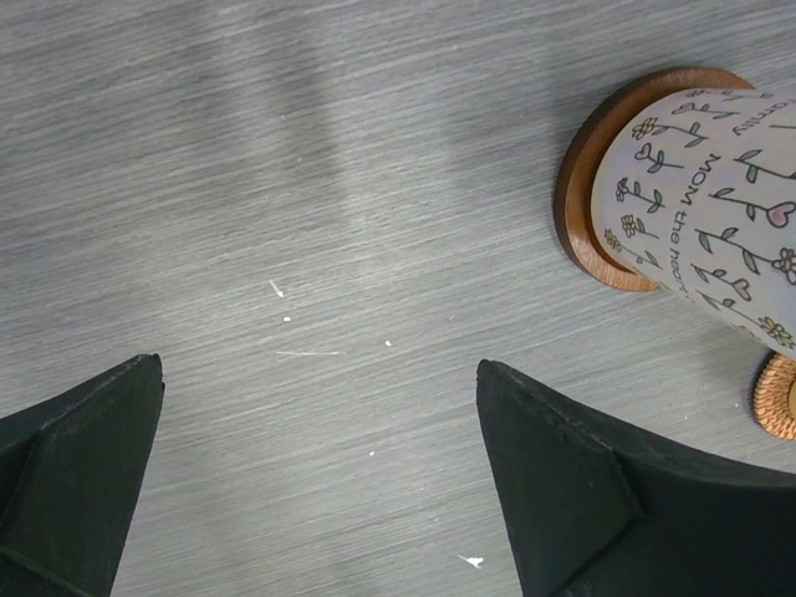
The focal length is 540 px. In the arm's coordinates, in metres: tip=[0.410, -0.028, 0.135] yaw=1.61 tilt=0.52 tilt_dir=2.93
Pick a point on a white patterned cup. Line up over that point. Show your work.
White patterned cup: at (724, 193)
Spot straight below the gripper: (286, 250)
Error right in the image ≈ 0.143 m
Error up in the image ≈ 0.039 m
Image right, in the arm's axes = (cos(yaw), sin(yaw)) = (cos(1.61), sin(1.61)) = (-0.039, 0.999)
Image up, in the arm's axes = (-sin(yaw), cos(yaw)) = (-0.999, -0.039)
Move = error right × image right + error up × image up = 0.143 × (-0.039, 0.999) + 0.039 × (-0.999, -0.039) = (-0.045, 0.141) m
Target = tip + move = (0.410, -0.028) + (-0.045, 0.141) = (0.365, 0.113) m
Distance to move = √((-0.045)² + 0.141²) = 0.148 m
Lined up before moving (within 0.02 m)? 0.148 ≥ 0.02, so no
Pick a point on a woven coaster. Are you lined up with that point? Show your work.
Woven coaster: at (771, 413)
Spot straight below the gripper: (286, 250)
Error right in the image ≈ 0.305 m
Error up in the image ≈ -0.118 m
Image right, in the arm's axes = (cos(yaw), sin(yaw)) = (cos(1.61), sin(1.61)) = (-0.039, 0.999)
Image up, in the arm's axes = (-sin(yaw), cos(yaw)) = (-0.999, -0.039)
Move = error right × image right + error up × image up = 0.305 × (-0.039, 0.999) + (-0.118) × (-0.999, -0.039) = (0.106, 0.309) m
Target = tip + move = (0.410, -0.028) + (0.106, 0.309) = (0.516, 0.281) m
Distance to move = √(0.106² + 0.309²) = 0.327 m
Lined up (within 0.02 m)? 0.327 ≥ 0.02, so no
